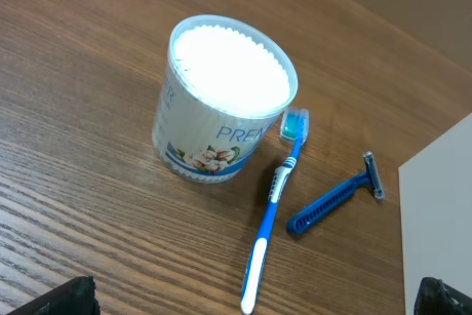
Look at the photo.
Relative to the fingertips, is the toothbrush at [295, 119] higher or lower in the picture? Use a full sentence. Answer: In the picture, the toothbrush at [295, 119] appears higher than the fingertips.
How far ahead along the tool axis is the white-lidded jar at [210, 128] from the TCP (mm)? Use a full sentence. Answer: Counting only the direction the gripper points, the white-lidded jar is ahead of the jaw tips by 113 mm.
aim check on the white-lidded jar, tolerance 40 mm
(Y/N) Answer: Y
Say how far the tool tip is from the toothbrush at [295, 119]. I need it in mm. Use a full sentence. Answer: Measured at the fingertips, my distance to the toothbrush at [295, 119] is 225 mm.
